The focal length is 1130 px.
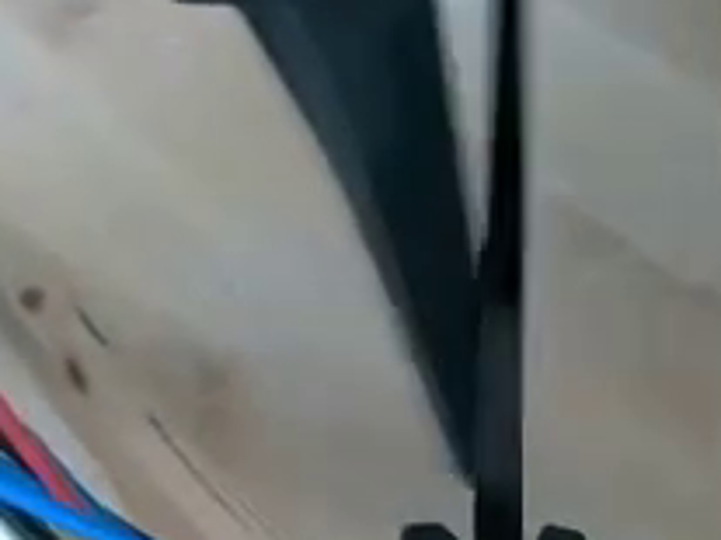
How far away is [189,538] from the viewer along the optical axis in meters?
0.171

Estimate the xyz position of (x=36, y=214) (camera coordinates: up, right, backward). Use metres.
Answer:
(0.011, -0.064, -0.226)

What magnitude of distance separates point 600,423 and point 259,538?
0.057m

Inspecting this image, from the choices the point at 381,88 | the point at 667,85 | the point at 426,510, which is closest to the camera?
the point at 381,88

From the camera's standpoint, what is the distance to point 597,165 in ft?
0.722

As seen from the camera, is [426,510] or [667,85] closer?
[426,510]

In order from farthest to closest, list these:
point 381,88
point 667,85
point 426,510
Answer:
1. point 667,85
2. point 426,510
3. point 381,88

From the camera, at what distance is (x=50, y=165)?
23.6 cm

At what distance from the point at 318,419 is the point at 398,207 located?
7.6cm

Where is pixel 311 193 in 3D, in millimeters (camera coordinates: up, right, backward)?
(14, -9, -222)

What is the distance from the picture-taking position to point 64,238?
0.221 metres

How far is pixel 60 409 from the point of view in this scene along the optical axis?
19.2cm

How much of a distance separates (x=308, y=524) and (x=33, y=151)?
0.111 metres

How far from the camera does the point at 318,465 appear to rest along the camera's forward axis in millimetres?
178

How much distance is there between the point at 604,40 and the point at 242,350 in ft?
0.356

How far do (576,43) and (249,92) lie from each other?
2.79 inches

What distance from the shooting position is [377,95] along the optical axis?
0.113 meters

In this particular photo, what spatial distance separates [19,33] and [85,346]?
0.103 m

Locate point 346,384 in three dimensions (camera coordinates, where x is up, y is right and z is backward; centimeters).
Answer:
(-2.0, -0.2, -18.9)

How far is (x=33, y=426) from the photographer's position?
0.189 metres

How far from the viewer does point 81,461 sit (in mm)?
184
